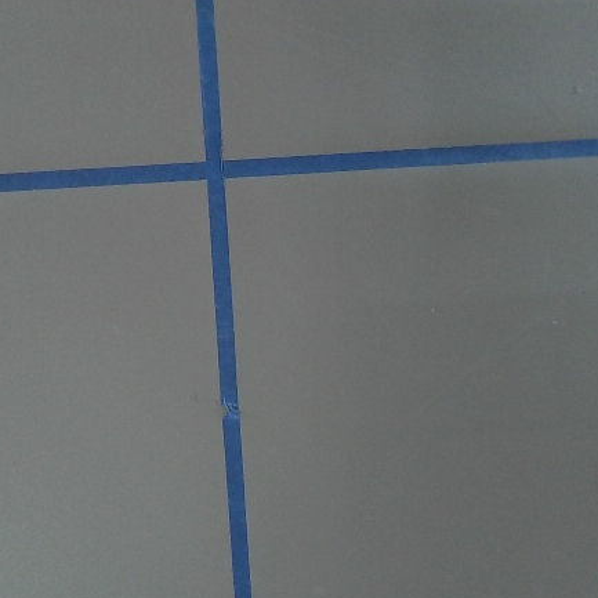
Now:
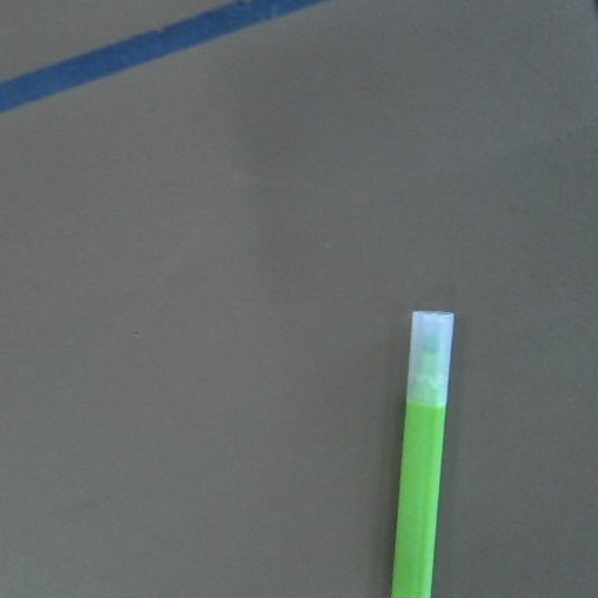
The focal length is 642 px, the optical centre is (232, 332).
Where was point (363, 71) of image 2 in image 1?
out of view
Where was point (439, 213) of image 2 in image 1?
out of view
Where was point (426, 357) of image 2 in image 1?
out of view
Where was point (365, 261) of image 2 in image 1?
out of view
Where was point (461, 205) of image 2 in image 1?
out of view
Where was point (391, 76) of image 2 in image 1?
out of view
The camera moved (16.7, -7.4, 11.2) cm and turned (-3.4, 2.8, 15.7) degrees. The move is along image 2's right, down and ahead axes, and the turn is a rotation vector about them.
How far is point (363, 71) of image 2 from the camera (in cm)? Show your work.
Same point in image 1: out of view, so can't triangulate
Depth by eye ≈ 26.1 cm
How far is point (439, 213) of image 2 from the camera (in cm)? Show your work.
Same point in image 1: out of view, so can't triangulate
Depth by eye ≈ 27.0 cm
